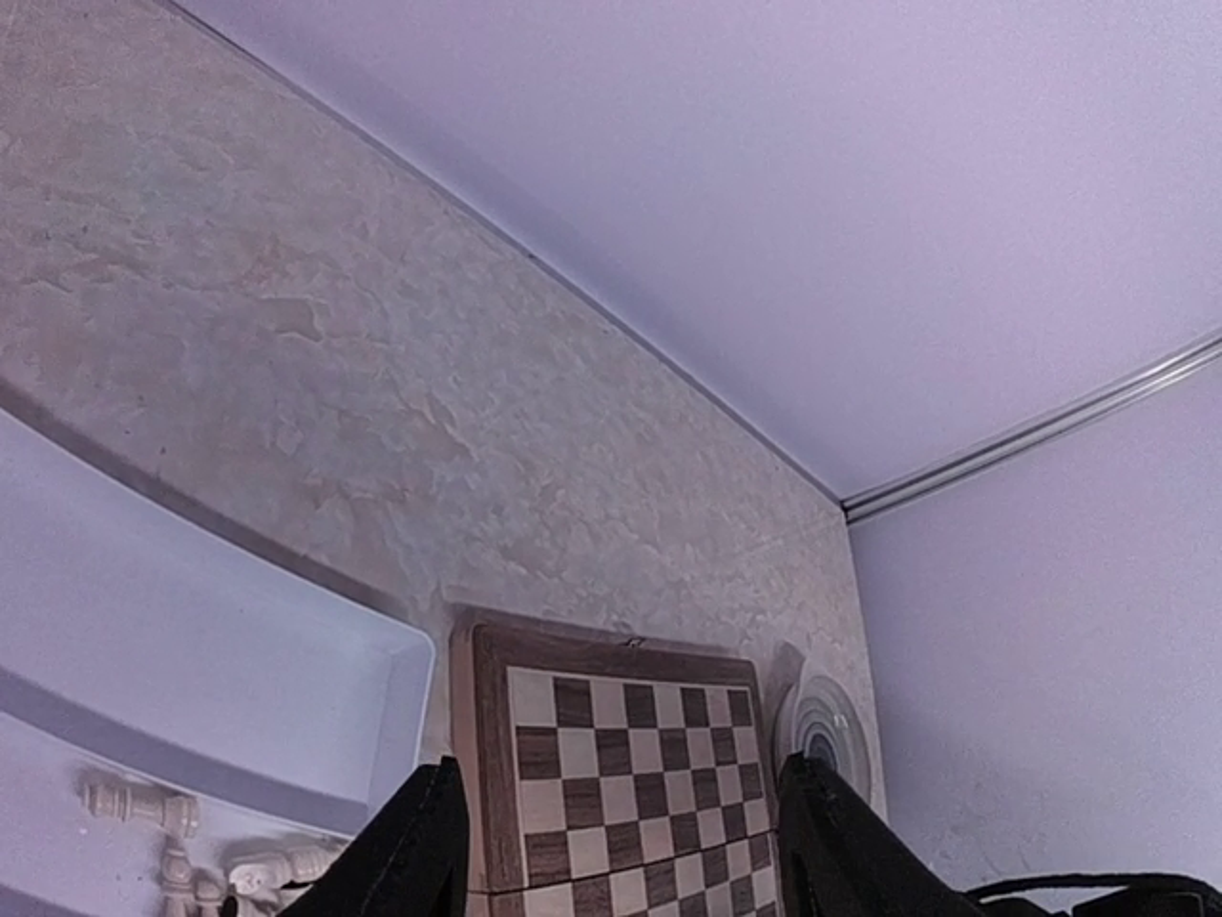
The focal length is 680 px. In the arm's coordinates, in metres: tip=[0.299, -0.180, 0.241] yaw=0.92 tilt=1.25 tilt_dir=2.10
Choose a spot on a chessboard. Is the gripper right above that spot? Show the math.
Chessboard: pixel (613, 759)
Spot straight below the gripper: (200, 799)
Offset right in the picture ≈ 0.230 m
Offset up in the picture ≈ 0.057 m
Picture right, in the arm's axes = (cos(yaw), sin(yaw)) = (cos(0.92), sin(0.92)) = (0.606, 0.796)
Picture up, in the arm's axes = (-sin(yaw), cos(yaw)) = (-0.796, 0.606)
Move = offset right × picture right + offset up × picture up = 0.230 × (0.606, 0.796) + 0.057 × (-0.796, 0.606) = (0.094, 0.218) m
New position = tip + move = (0.299, -0.180) + (0.094, 0.218) = (0.393, 0.038) m
Length of the move = √(0.094² + 0.218²) = 0.237 m
Lined up (within 0.02 m)? 0.237 ≥ 0.02, so no
